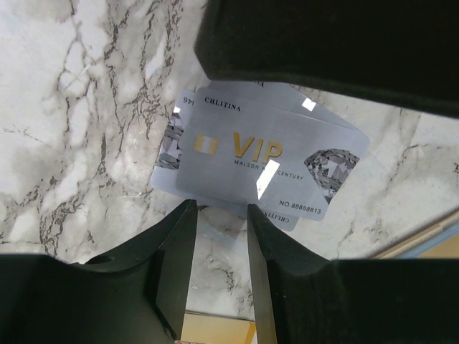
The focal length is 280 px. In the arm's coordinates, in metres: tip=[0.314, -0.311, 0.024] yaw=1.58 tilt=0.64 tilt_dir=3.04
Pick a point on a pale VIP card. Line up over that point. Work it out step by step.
Pale VIP card: at (284, 161)
Spot straight below the gripper: (218, 206)
Offset right in the image ≈ 0.035 m
Offset up in the image ≈ 0.025 m
Image right, in the arm's axes = (cos(yaw), sin(yaw)) = (cos(1.58), sin(1.58)) = (-0.009, 1.000)
Image up, in the arm's axes = (-sin(yaw), cos(yaw)) = (-1.000, -0.009)
Move = offset right × image right + offset up × image up = 0.035 × (-0.009, 1.000) + 0.025 × (-1.000, -0.009) = (-0.025, 0.035) m
Goal = tip + move = (0.314, -0.311) + (-0.025, 0.035) = (0.289, -0.276) m
Distance to move = √((-0.025)² + 0.035²) = 0.043 m
Lined up to begin with (within 0.02 m)? 0.043 ≥ 0.02, so no
